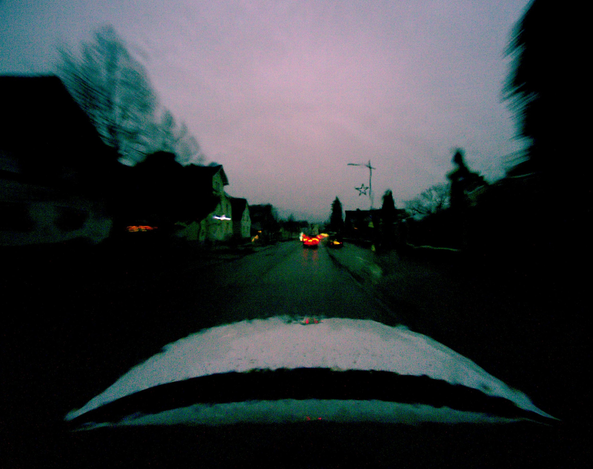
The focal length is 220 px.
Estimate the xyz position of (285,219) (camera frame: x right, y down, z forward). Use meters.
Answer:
(-4.72, -4.22, 70.68)

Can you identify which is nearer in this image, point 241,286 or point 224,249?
point 241,286

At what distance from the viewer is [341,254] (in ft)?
55.6

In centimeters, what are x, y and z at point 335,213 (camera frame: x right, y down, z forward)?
(923, -521, 5954)

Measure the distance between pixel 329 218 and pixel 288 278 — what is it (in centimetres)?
5427

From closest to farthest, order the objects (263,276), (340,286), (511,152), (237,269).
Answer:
(511,152), (340,286), (263,276), (237,269)

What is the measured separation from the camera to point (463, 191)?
1047 cm

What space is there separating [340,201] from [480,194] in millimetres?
50690

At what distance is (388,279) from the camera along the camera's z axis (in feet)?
23.3

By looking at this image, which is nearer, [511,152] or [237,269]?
[511,152]

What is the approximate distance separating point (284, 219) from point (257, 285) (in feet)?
210

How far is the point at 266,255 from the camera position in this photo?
17809mm

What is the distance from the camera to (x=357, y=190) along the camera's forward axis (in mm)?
21693

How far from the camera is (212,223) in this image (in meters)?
31.5

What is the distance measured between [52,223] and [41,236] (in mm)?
886

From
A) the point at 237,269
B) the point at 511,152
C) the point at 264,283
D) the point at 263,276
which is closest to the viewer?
the point at 511,152

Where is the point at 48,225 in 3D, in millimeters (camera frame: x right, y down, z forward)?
(-14515, -415, 12785)

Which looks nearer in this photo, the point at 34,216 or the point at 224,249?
the point at 34,216

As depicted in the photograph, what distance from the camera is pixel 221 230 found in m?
38.6

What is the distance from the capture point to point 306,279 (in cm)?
768

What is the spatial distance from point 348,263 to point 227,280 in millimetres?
6328

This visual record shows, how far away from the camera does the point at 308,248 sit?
90.4 ft

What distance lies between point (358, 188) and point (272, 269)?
15030 mm
